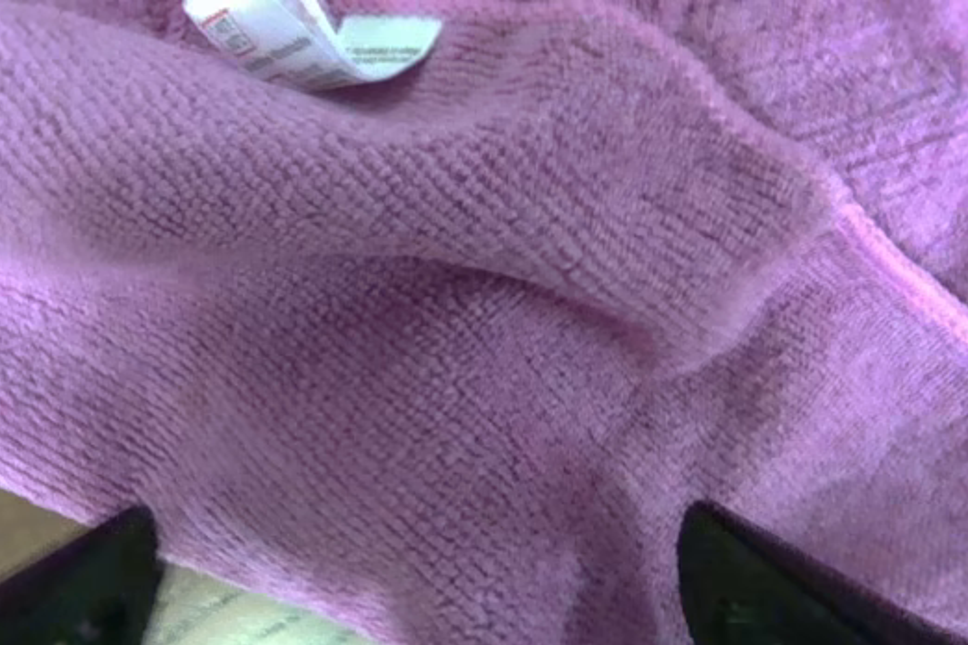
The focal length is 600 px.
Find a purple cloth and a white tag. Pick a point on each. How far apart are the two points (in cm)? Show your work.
Purple cloth: at (429, 317), depth ≈ 10.3 cm
White tag: at (273, 34), depth ≈ 9.1 cm
Difference in the image plane ≈ 4.9 cm
Depth difference = 10.3 - 9.1 = 1.2 cm
Straight-line distance = √(difference in the image plane² + depth difference²) = √(4.9² + 1.2²) = 5.0 cm
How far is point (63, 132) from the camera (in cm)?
8.0
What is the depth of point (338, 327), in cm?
10.6
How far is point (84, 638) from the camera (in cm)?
8.4
